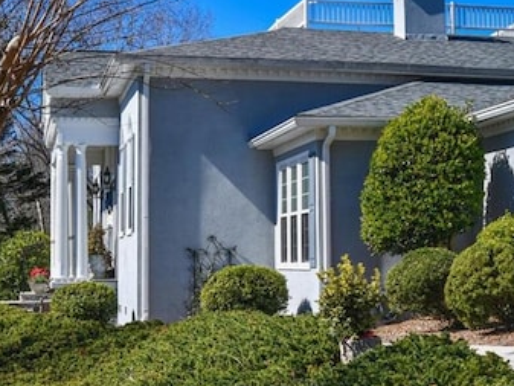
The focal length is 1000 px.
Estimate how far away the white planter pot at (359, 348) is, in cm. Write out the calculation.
Edges: (340, 359), (380, 337)
Real span: about 39.5 cm
Span in pixels = sqrt((380 - 340)^2 + (359 - 337)^2) = 46 px
Distance = focal length * real span / span in pixels = 1000 * 39.5 / 46 = 858.7 cm
